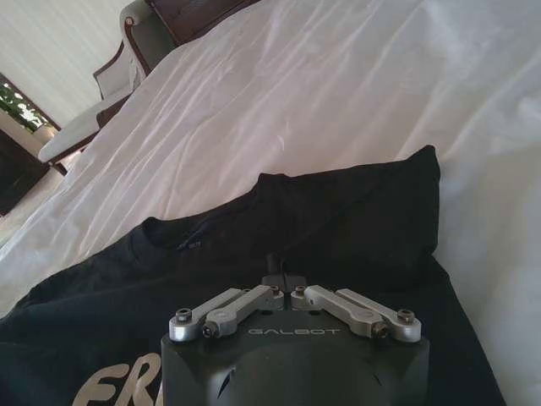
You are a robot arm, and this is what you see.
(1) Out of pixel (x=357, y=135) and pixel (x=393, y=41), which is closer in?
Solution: pixel (x=357, y=135)
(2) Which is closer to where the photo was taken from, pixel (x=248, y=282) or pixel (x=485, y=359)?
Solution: pixel (x=485, y=359)
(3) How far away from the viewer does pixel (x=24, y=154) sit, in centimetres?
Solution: ~428.0cm
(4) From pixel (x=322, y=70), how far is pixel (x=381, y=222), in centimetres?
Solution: ~30.8cm
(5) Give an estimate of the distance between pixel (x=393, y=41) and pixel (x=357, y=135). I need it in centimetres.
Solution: ~18.1cm
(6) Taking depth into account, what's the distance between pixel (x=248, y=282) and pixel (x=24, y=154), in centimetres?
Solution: ~515.1cm
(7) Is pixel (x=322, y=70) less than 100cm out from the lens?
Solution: yes
